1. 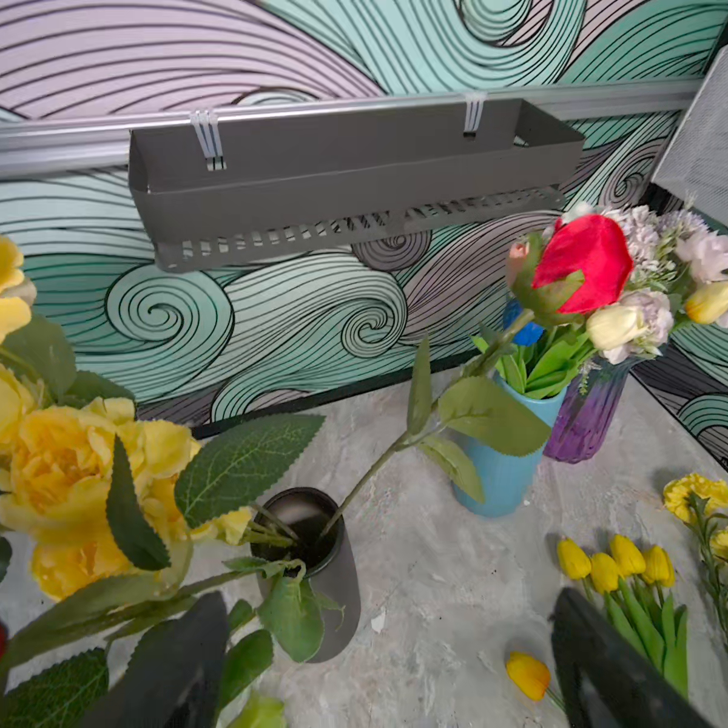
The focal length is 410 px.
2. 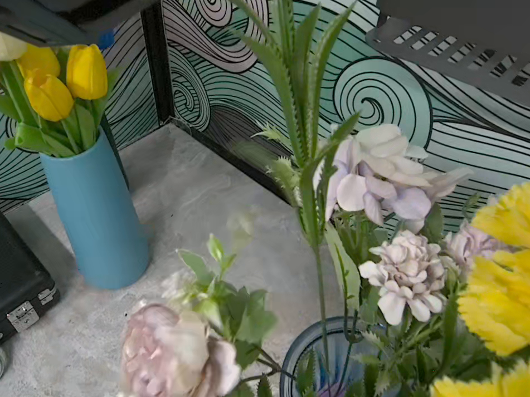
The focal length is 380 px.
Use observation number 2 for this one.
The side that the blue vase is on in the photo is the left.
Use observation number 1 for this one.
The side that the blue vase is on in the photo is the right.
